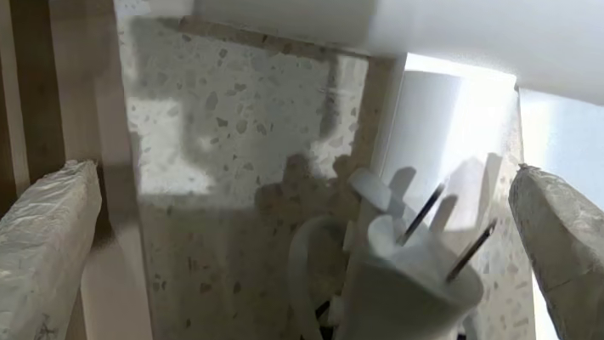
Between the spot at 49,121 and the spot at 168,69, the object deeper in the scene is the spot at 49,121.
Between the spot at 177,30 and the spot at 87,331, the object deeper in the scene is the spot at 87,331.
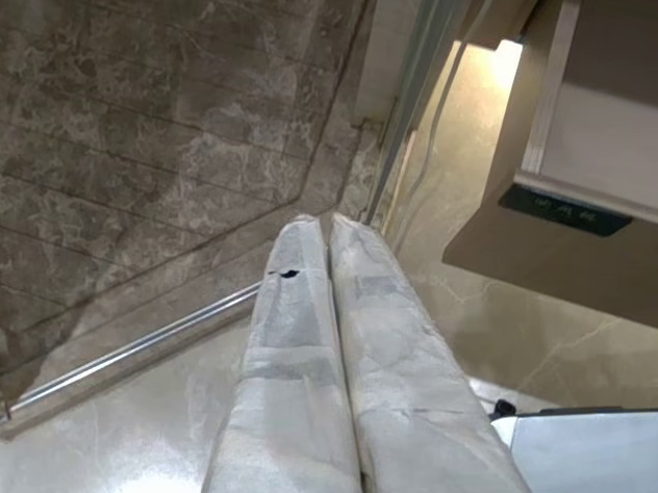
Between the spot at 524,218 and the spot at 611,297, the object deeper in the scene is the spot at 611,297.
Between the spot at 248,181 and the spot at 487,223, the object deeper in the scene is the spot at 248,181.
